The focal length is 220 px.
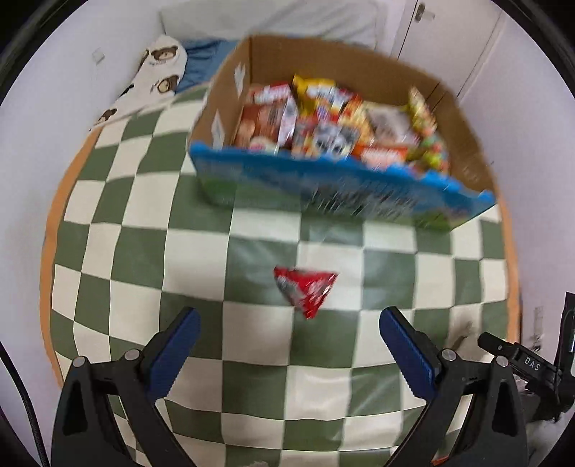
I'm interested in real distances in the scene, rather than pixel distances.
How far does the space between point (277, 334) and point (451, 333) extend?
0.25 m

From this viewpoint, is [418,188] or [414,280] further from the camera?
[414,280]

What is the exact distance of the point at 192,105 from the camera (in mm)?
284

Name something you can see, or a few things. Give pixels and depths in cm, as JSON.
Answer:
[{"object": "green-and-cream checkered cloth", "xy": [201, 248], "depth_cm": 23.5}, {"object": "small red triangular snack packet", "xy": [305, 289], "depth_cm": 21.7}]

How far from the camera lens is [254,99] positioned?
28.8cm

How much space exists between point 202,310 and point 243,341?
0.06 m

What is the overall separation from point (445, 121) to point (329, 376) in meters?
0.42

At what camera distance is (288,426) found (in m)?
0.21

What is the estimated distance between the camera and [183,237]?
0.23 meters

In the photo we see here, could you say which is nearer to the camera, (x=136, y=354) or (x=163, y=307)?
(x=136, y=354)

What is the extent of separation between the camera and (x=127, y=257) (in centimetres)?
22.6

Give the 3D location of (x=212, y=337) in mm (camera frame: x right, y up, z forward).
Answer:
(-87, -107, 223)

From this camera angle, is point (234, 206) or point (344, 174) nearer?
point (344, 174)

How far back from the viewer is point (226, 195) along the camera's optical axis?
0.692 ft

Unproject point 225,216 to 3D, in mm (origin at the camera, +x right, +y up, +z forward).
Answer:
(-73, 32, 243)

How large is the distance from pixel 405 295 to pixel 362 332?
7.2 cm

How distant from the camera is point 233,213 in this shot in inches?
9.63

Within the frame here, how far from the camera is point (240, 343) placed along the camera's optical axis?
0.23 metres
